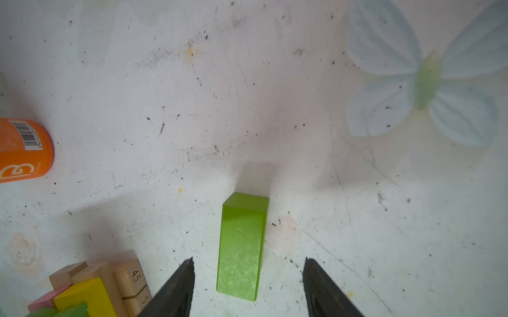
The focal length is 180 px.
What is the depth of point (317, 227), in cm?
13.5
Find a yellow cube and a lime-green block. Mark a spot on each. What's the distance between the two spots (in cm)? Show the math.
Yellow cube: at (89, 292), depth ≈ 13.2 cm
Lime-green block: at (244, 208), depth ≈ 11.5 cm
Gap across the image ≈ 13.2 cm
Depth gap = 13.2 − 11.5 = 1.7 cm
Distance = √(gap across the image² + depth gap²) = √(13.2² + 1.7²) = 13.3 cm
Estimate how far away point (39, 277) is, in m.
0.200
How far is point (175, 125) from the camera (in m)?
0.145
